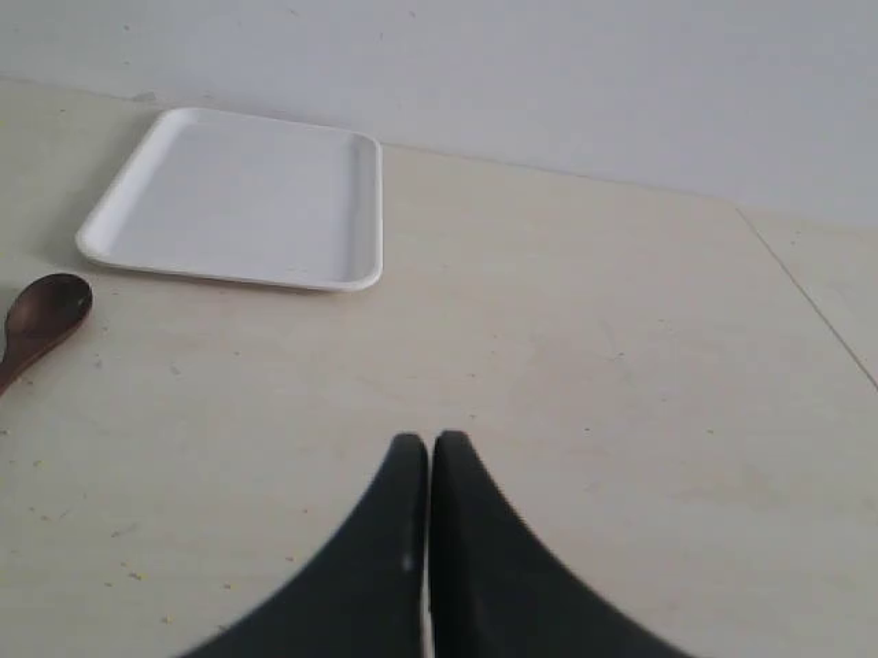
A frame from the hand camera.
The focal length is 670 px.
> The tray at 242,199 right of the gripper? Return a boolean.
false
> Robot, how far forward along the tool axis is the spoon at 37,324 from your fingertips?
Still 24.1 centimetres.
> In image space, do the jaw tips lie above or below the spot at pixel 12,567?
In the 2D image, the jaw tips are above the spot at pixel 12,567.
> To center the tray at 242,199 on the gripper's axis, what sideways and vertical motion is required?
In gripper coordinates, pointing the fingers straight at the tray at 242,199 calls for a shift of 14.6 centimetres to the left and 3.8 centimetres down.
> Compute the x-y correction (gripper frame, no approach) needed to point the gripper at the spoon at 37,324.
Go 21.1 centimetres to the left and 6.8 centimetres down.
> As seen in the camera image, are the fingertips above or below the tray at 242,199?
In the camera image, the fingertips are below the tray at 242,199.
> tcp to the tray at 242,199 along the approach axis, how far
That'd be 42.3 centimetres.
